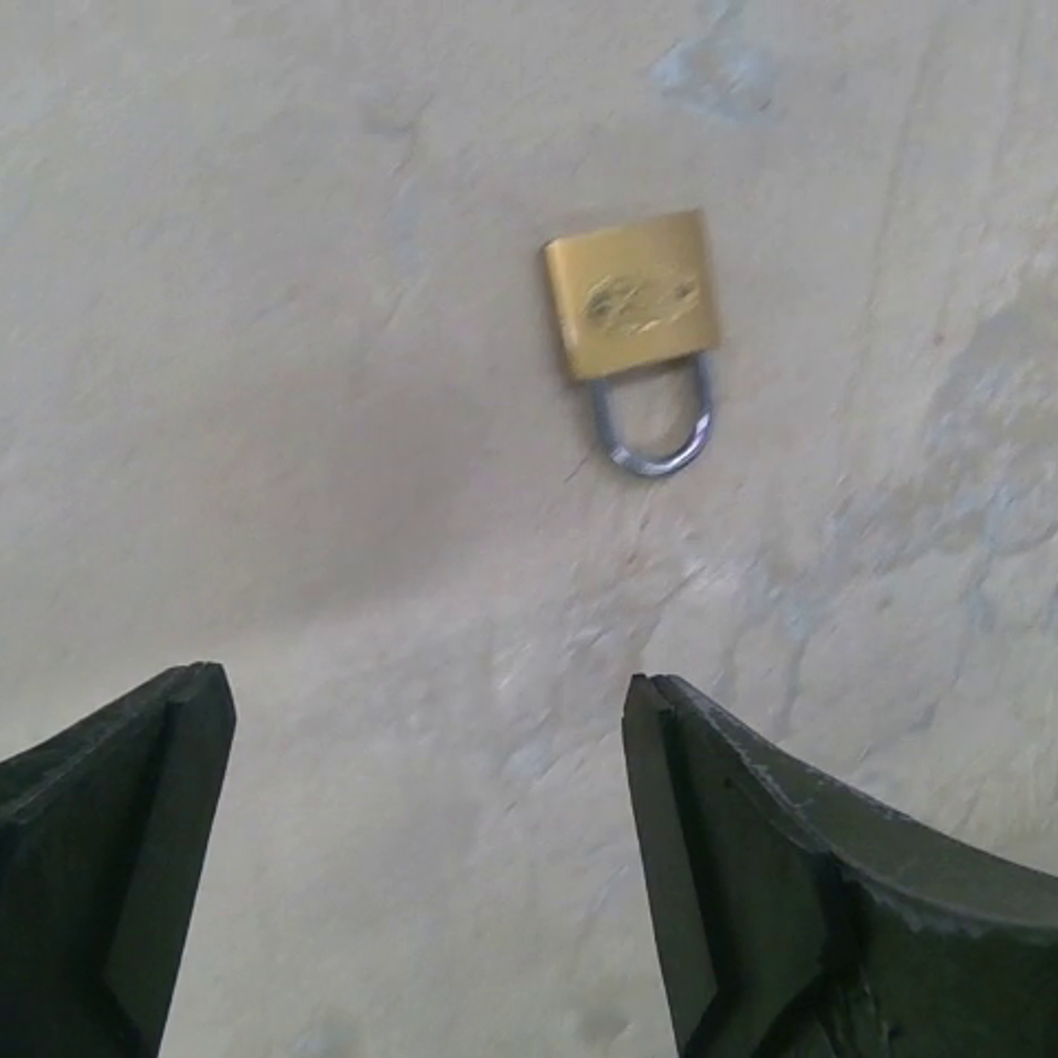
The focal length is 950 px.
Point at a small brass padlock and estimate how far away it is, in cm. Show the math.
Location: (633, 292)
Opposite edges: (622, 228), (670, 472)
Span in pixels = sqrt((670 - 622)^2 + (472 - 228)^2) = 249 px
True span ≈ 5.8 cm
Distance = focal length * true span / span in pixels = 950 * 5.8 / 249 = 22.1 cm
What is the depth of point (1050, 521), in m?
0.259
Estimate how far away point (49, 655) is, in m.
0.206
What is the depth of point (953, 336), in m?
0.242
